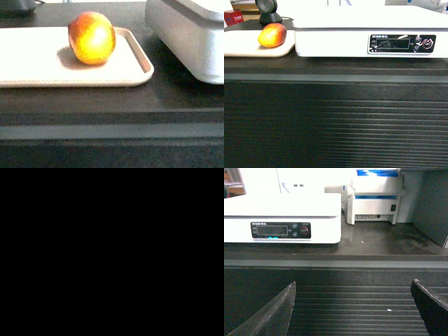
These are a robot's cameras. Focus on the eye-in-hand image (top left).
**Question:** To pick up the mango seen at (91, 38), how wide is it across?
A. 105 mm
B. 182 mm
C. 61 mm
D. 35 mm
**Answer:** C

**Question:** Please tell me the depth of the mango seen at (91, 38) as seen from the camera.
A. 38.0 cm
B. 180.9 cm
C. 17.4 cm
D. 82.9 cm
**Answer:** A

